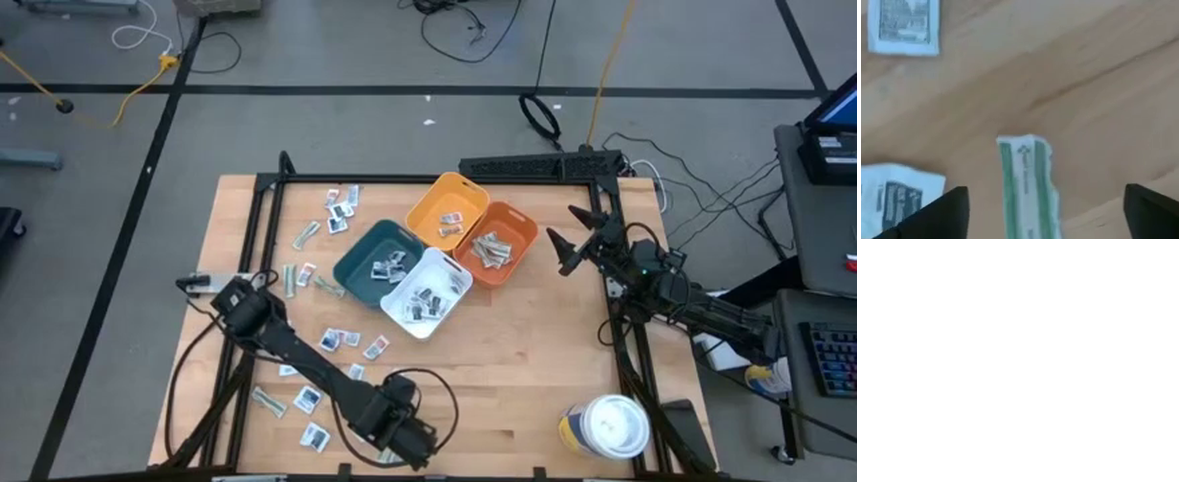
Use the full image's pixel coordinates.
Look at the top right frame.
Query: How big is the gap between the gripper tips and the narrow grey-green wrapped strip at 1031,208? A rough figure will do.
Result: 6 centimeters away.
